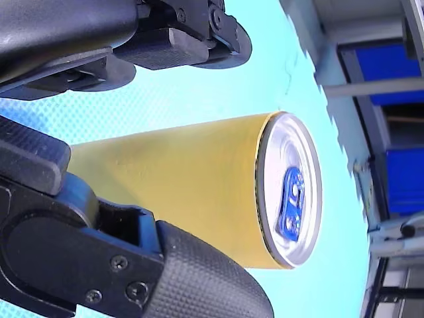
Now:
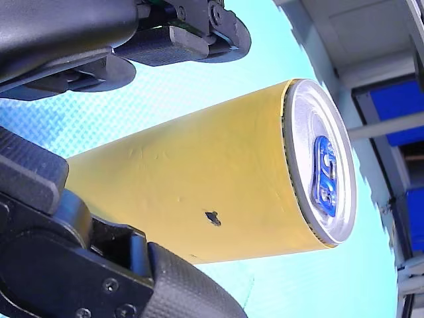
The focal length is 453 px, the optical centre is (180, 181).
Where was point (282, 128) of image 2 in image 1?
[255, 170]
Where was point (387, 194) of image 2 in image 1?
[367, 151]
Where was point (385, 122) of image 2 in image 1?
[370, 83]
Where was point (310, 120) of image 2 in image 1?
[283, 153]
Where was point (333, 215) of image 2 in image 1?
[295, 239]
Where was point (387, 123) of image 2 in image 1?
[371, 84]
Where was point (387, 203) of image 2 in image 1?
[366, 160]
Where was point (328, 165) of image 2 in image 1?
[296, 194]
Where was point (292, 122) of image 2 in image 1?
[265, 165]
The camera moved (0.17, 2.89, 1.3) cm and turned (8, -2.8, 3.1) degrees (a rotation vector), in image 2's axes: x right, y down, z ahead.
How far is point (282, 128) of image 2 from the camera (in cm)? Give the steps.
Match in image 1: (255, 170)
Lens distortion: small
Without the rotation = (255, 170) rotated by (-8, 2.8, -3.1) degrees = (279, 229)
Disparity in y = 229 − 128 = 101 px
Pixels from centre = 229 − 181 = 48 px
Depth = (focal length × move down − pixels from centre × move ahead) ÷ disparity = (453 × 2.89 − 48 × 1.3) ÷ 101 = (1309.17 − 62.4) ÷ 101 = 1246.77 ÷ 101 = 12.3 cm
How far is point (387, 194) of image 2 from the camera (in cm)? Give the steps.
Match in image 1: (367, 151)
Lens distortion: too large to triangulate
Estimated depth ≈ 275.9 cm
